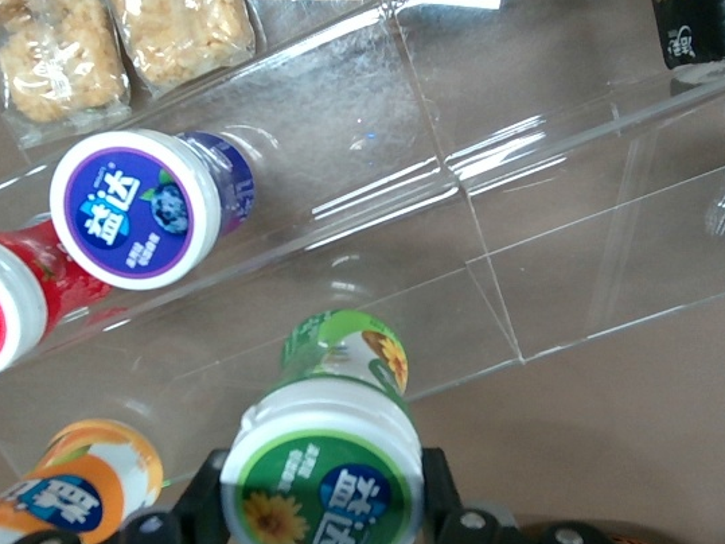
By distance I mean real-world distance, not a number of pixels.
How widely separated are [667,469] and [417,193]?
0.28 meters

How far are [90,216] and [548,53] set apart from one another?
0.886 ft

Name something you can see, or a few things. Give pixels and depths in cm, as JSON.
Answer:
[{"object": "green gum", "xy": [326, 486], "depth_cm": 13.0}]

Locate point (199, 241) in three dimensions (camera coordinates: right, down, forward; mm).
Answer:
(-56, -10, 180)

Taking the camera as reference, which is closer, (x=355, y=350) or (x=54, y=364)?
(x=355, y=350)

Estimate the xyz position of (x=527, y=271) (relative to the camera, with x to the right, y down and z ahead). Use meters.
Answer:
(0.103, 0.000, 0.322)

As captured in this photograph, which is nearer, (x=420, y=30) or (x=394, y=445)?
(x=394, y=445)

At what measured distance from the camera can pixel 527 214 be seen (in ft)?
1.09

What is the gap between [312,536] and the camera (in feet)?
0.44

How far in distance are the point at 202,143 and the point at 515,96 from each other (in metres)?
0.20

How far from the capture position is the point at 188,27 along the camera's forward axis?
0.894ft

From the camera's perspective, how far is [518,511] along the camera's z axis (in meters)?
0.40

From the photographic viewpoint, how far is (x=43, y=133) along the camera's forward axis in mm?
292

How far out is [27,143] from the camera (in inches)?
11.48

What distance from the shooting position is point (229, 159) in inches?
9.16

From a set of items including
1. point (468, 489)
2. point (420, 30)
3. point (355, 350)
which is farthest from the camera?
point (468, 489)

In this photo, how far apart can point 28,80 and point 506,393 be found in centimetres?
35.4

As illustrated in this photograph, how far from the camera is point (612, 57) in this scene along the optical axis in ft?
1.02
